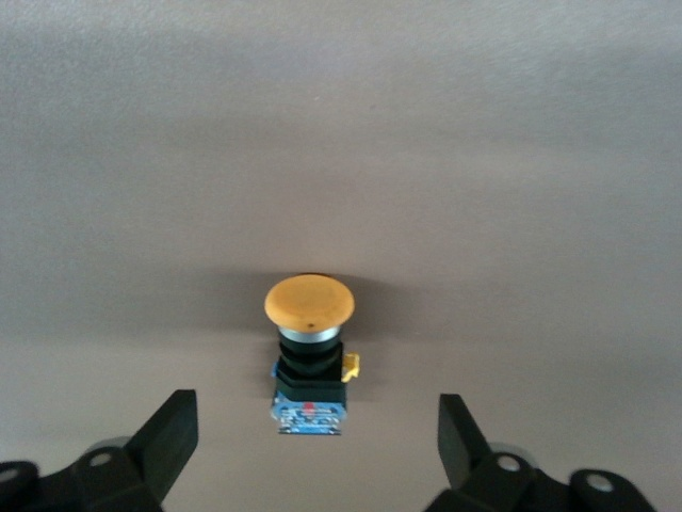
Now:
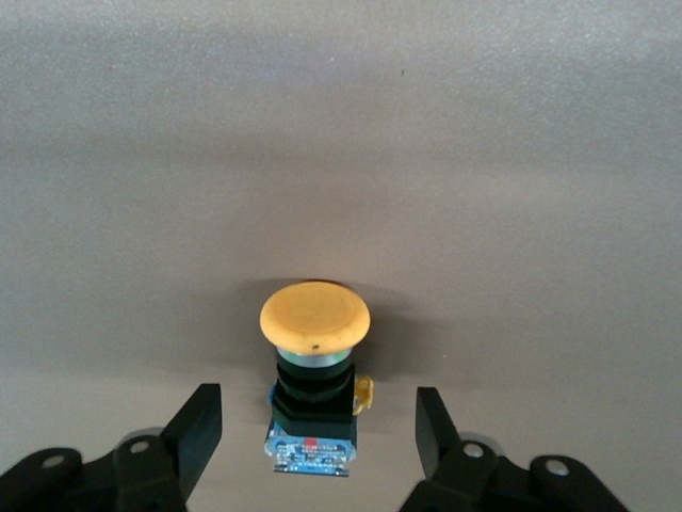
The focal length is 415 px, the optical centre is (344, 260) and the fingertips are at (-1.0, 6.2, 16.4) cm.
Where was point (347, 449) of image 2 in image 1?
[339, 411]
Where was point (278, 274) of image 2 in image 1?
[272, 256]
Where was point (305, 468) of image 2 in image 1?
[305, 429]
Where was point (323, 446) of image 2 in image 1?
[319, 409]
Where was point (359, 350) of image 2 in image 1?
[347, 324]
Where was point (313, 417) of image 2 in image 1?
[310, 385]
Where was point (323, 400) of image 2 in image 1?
[318, 370]
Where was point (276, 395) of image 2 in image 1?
[279, 368]
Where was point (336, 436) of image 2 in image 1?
[329, 400]
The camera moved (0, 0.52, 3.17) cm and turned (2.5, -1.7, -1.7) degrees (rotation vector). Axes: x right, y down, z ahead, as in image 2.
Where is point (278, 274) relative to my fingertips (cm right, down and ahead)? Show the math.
In image 1: (272, 256)
Lens distortion: small
With the camera's turn undone = (272, 256) rotated by (-2.5, 1.7, 1.7) degrees = (284, 272)
Shift in x = 284 - 278 = 6 px, too small to triangulate
Depth by eye ≈ 16.3 cm
Right of the camera = (x - centre x) * depth / focal length = (278 - 344) * 16.3 / 415 = -2.6 cm
Down from the camera = (y - centre y) * depth / focal length = (274 - 260) * 16.3 / 415 = 0.5 cm
From the fingertips = (right, down, depth) - fingertips = (-2.6, 0.5, 16.3) - (-1.0, 6.2, 16.4) = (-1.6, -5.7, -0.1) cm
Between the fingers? no
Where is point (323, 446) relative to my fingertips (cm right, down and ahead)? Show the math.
In image 1: (319, 409)
Lens distortion: small, but there's too little parallax to triangulate reliably
Depth by eye ≈ 16.3 cm
Right of the camera = (x - centre x) * depth / focal length = (323 - 344) * 16.3 / 415 = -0.8 cm
Down from the camera = (y - centre y) * depth / focal length = (446 - 260) * 16.3 / 415 = 7.3 cm
From the fingertips = (right, down, depth) - fingertips = (-0.8, 7.3, 16.3) - (-1.0, 6.2, 16.4) = (0.2, 1.1, -0.1) cm
Between the fingers? maybe
